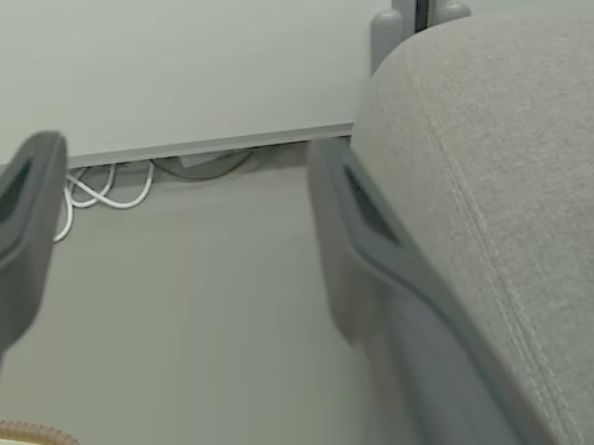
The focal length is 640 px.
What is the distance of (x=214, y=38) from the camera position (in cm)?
76.3

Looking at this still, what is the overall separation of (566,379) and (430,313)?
0.225 m

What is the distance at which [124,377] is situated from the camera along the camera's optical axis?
2.240 feet

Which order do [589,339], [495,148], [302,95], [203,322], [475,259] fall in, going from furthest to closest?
[302,95], [203,322], [495,148], [475,259], [589,339]

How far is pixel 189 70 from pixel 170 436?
429 mm

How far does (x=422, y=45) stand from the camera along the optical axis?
50.3 cm

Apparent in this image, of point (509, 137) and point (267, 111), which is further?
point (267, 111)

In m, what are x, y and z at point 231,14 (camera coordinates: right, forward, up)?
(-0.080, 0.745, 0.253)

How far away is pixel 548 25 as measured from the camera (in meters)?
0.474

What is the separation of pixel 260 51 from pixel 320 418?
0.429 m

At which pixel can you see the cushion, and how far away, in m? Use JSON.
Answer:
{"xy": [532, 179], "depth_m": 0.353}

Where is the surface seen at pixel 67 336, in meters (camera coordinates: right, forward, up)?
(-0.265, 0.724, -0.133)

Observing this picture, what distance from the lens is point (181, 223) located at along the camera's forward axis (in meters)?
0.858

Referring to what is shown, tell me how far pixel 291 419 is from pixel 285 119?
0.390 m

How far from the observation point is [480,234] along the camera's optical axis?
346 millimetres

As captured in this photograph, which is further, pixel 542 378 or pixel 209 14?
pixel 209 14

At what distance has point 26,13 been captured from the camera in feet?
2.309

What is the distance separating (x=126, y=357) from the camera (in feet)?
2.304
